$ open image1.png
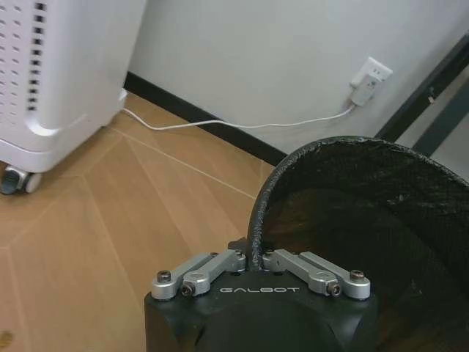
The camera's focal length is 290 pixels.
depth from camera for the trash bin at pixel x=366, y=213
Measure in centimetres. 28.0cm
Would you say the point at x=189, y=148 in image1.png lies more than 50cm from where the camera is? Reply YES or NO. YES
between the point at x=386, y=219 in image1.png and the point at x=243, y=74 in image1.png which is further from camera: the point at x=243, y=74 in image1.png
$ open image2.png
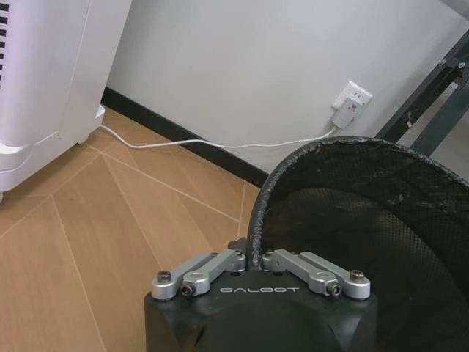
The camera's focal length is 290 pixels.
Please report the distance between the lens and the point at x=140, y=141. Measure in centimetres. 85.3cm
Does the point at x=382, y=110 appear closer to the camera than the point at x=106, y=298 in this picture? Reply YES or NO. NO
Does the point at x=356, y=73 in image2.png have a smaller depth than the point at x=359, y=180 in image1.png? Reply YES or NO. NO
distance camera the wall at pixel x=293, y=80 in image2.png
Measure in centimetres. 82.0cm
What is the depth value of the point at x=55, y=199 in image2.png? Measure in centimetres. 55.5cm
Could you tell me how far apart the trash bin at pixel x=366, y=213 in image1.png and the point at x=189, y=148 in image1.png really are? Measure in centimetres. 63.6cm
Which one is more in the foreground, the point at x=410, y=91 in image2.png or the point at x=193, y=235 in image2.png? the point at x=193, y=235 in image2.png
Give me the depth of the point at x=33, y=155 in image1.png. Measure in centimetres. 45.8cm
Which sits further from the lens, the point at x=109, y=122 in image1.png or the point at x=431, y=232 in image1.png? the point at x=109, y=122 in image1.png
